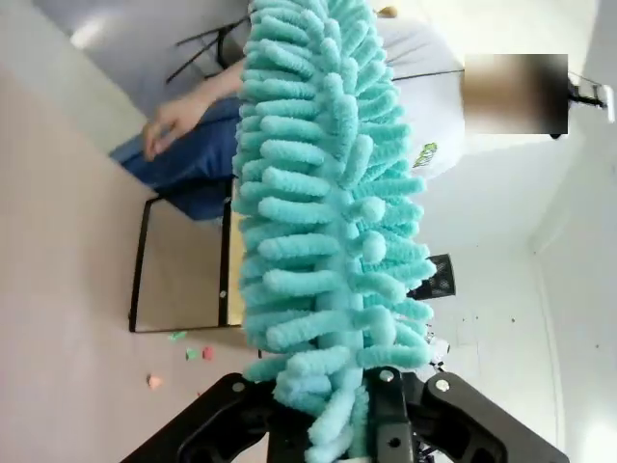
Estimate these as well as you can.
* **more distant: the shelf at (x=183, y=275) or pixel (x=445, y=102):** pixel (x=445, y=102)
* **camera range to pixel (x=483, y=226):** 2.88 m
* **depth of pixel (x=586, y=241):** 2.07 m
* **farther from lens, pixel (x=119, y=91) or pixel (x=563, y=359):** pixel (x=563, y=359)
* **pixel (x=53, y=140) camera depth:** 0.34 m
